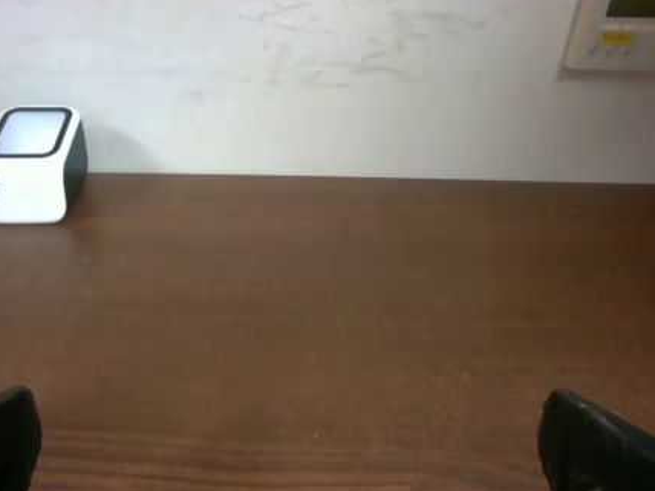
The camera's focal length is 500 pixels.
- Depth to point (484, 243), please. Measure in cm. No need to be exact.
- 52 cm
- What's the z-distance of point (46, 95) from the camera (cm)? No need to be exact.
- 55 cm
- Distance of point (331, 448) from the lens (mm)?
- 291 mm
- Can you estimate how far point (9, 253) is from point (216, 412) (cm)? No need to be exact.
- 28 cm
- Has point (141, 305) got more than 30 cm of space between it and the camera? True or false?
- true
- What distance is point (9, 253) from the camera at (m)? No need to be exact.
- 0.44 m
